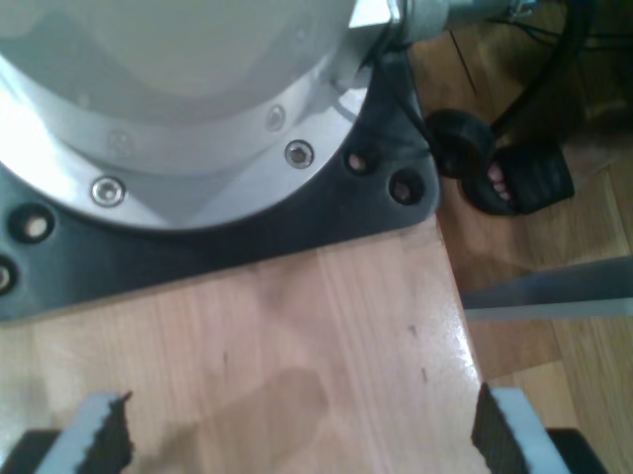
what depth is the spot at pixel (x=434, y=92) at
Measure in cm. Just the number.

103.5

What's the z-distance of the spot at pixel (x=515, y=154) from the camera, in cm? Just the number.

99.8

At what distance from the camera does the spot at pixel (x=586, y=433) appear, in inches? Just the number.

39.1

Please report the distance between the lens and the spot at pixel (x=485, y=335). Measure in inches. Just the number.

38.5

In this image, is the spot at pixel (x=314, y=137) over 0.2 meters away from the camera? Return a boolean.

False

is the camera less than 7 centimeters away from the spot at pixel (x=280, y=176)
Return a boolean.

False

